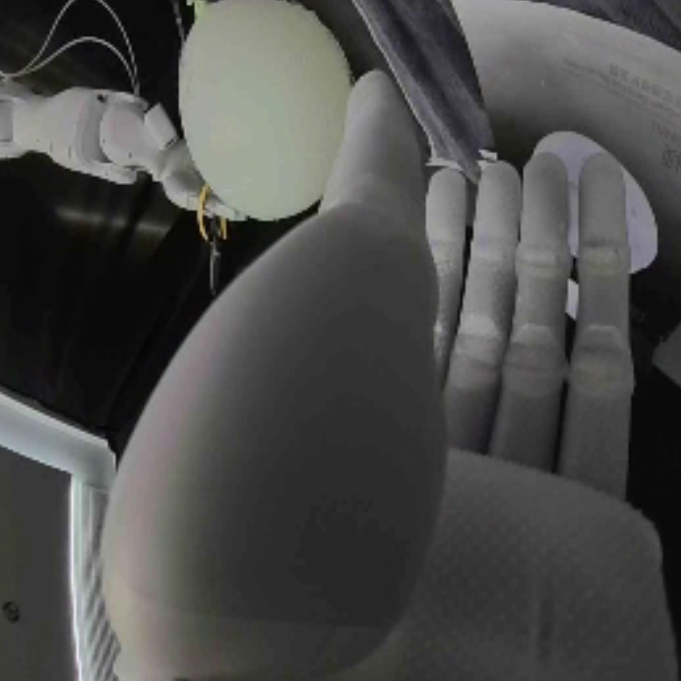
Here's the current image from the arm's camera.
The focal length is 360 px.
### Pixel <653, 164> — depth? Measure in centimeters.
10.2

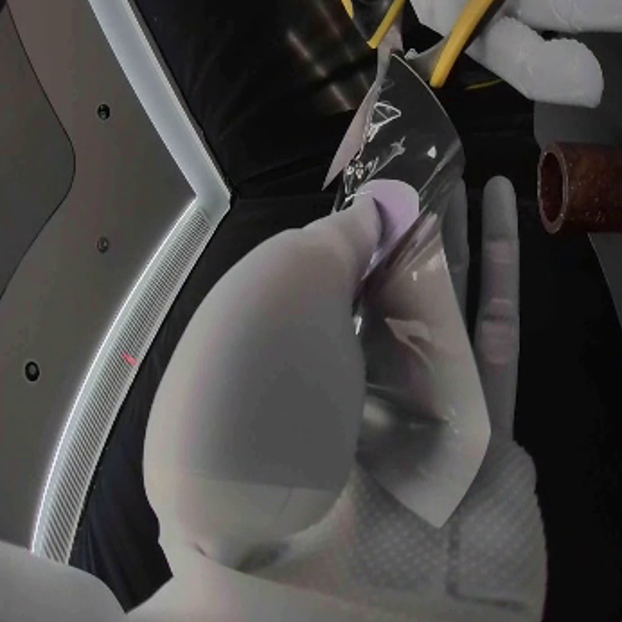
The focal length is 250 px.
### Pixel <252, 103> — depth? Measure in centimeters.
89.3

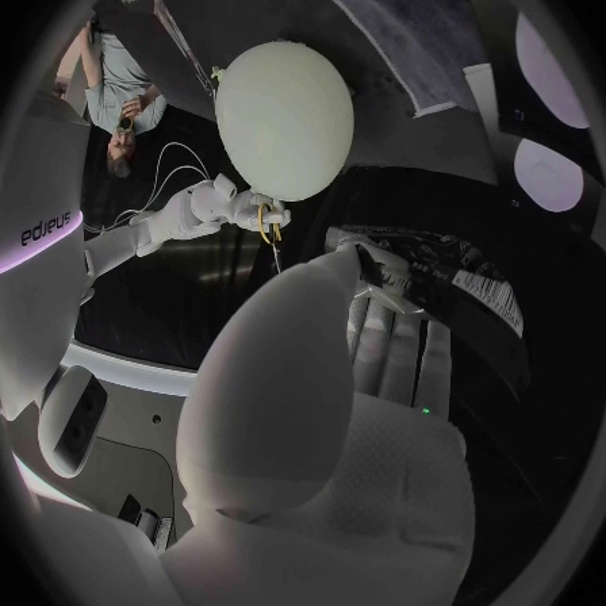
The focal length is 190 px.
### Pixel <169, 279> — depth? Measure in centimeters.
101.5

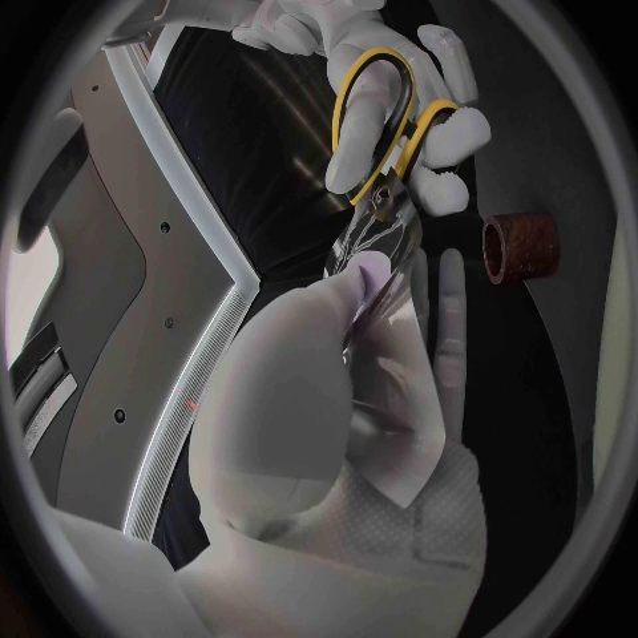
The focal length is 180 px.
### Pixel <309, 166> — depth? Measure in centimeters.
81.1

